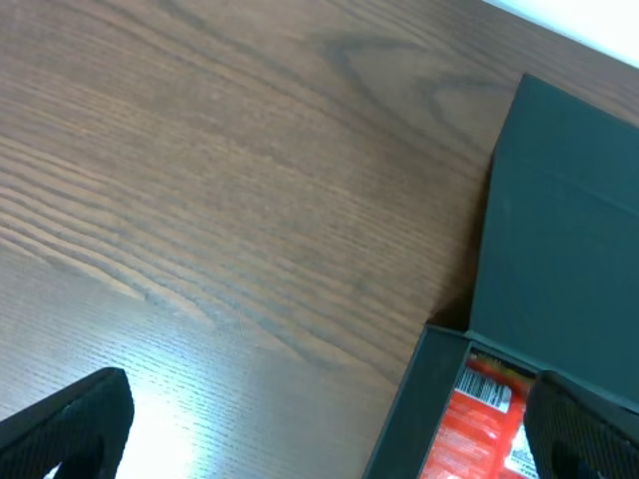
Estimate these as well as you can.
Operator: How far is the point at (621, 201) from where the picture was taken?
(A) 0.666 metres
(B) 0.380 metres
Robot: (B) 0.380 metres
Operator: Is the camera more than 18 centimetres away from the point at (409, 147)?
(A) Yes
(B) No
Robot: (A) Yes
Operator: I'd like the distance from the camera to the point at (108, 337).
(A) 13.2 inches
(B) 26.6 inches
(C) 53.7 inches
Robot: (A) 13.2 inches
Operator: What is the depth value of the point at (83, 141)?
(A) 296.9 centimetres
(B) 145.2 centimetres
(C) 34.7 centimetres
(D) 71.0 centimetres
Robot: (C) 34.7 centimetres
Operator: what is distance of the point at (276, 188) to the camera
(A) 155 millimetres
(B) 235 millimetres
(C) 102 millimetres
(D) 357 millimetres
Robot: (D) 357 millimetres
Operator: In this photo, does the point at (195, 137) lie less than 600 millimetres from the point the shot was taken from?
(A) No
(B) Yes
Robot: (B) Yes
